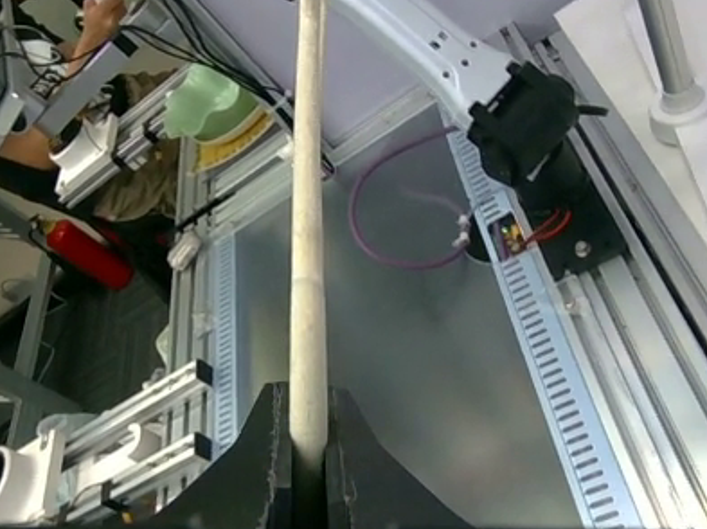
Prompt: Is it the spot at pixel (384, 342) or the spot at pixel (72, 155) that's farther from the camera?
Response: spot at pixel (72, 155)

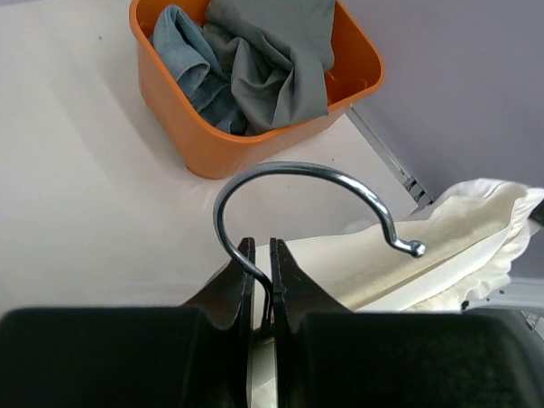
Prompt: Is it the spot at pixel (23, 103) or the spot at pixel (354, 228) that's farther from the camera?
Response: spot at pixel (354, 228)

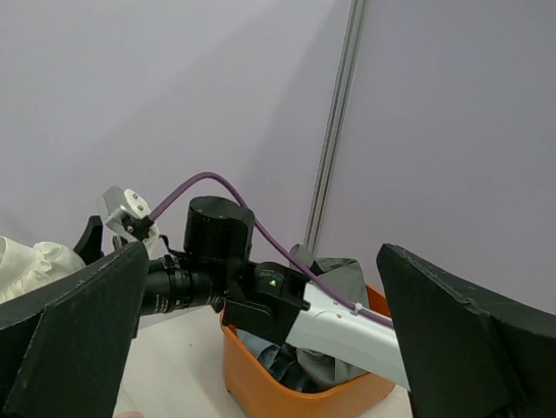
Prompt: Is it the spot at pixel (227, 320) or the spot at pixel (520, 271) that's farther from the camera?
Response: spot at pixel (520, 271)

